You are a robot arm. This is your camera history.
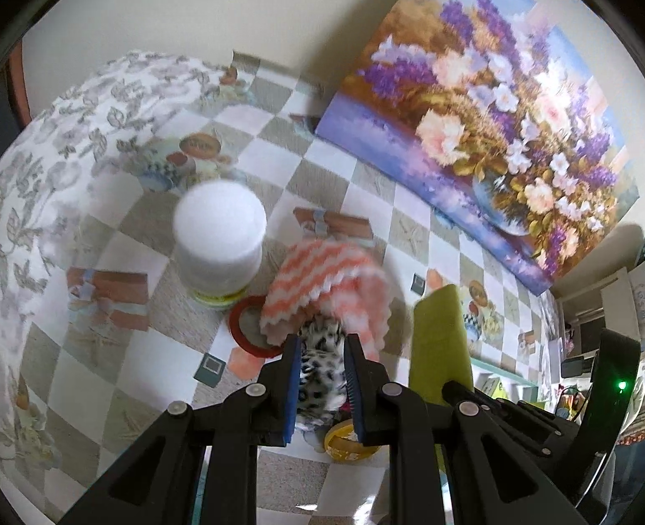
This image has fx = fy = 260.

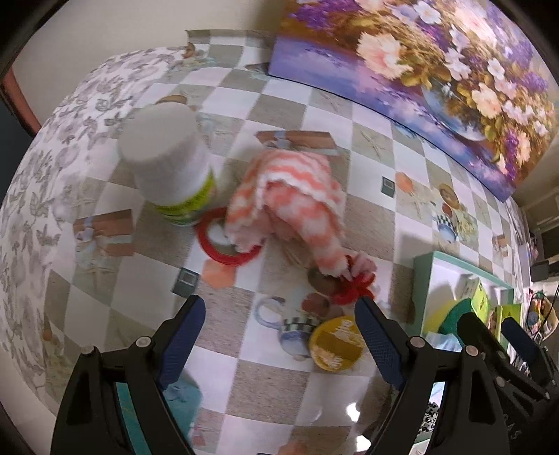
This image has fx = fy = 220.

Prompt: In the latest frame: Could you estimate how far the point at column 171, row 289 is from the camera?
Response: 171 mm

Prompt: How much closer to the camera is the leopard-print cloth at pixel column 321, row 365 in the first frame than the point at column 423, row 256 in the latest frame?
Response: 59 mm

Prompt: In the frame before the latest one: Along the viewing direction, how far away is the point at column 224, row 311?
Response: 202 mm

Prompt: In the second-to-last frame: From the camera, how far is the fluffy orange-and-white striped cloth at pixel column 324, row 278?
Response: 185 mm

